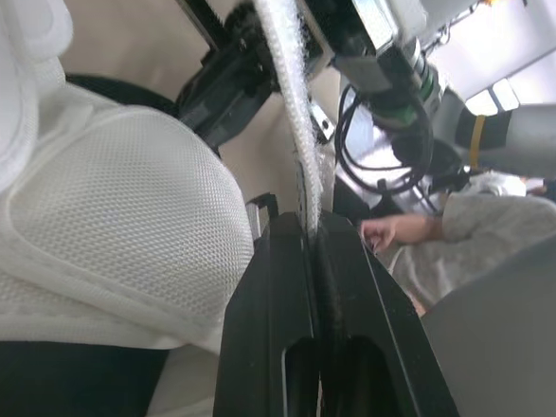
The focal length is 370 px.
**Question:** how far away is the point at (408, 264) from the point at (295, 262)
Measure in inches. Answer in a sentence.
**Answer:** The 3D distance between the point at (295, 262) and the point at (408, 264) comes to 37.7 inches.

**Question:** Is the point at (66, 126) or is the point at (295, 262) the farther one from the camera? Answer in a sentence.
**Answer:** Comparing the point at (66, 126) with the point at (295, 262), the object at greater depth is the point at (66, 126).

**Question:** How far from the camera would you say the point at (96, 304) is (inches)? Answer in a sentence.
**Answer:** Looking through the camera, the point at (96, 304) is about 3.1 inches away.

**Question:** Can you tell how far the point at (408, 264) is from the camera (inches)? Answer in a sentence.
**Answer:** The photo places the point at (408, 264) at a depth of 37.7 inches.

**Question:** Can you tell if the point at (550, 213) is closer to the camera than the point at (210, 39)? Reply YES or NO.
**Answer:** NO

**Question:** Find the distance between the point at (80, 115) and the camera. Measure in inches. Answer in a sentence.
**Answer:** In this image, the depth of the point at (80, 115) is roughly 4.4 inches.

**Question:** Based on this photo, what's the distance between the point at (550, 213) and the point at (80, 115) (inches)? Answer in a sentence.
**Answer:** The actual distance between the point at (550, 213) and the point at (80, 115) is close to 40.0 inches.

